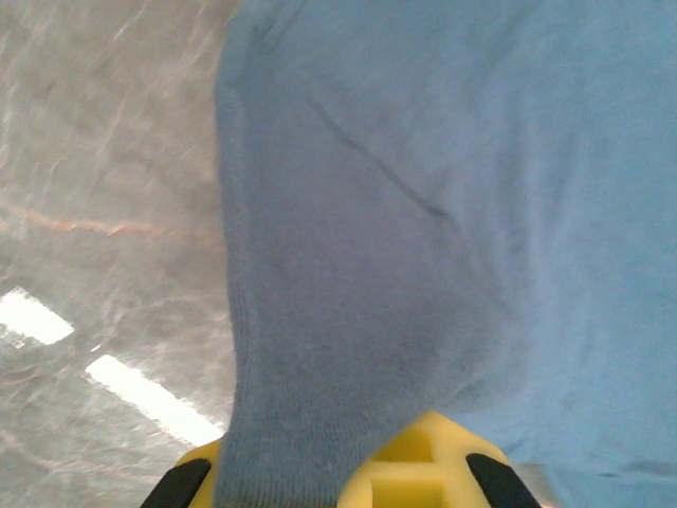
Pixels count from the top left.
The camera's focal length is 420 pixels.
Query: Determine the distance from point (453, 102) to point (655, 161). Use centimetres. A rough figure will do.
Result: Approximately 12 centimetres
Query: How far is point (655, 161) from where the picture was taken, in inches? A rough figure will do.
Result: Approximately 8 inches
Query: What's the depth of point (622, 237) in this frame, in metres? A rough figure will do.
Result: Approximately 0.21 metres
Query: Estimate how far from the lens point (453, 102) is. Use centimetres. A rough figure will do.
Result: Approximately 19 centimetres
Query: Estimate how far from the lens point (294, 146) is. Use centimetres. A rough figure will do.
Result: Approximately 18 centimetres
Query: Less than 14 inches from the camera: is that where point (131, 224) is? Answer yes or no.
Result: Yes
